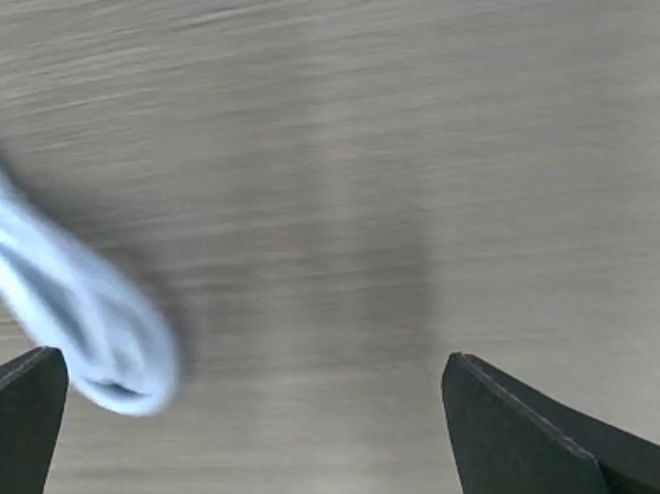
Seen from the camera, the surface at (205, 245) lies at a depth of 251 mm.
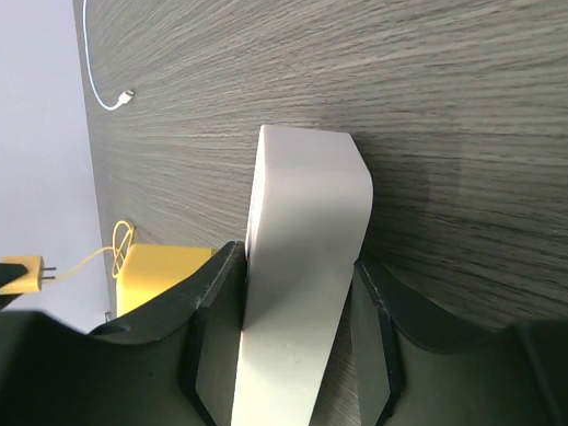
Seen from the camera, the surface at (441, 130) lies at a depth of 119 mm.
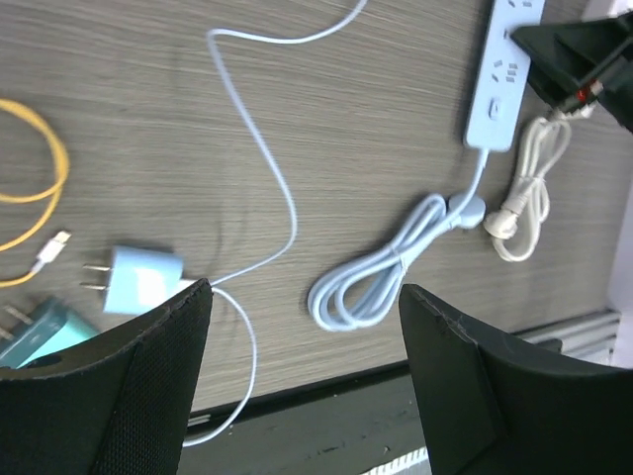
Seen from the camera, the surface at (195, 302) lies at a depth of 126 mm.
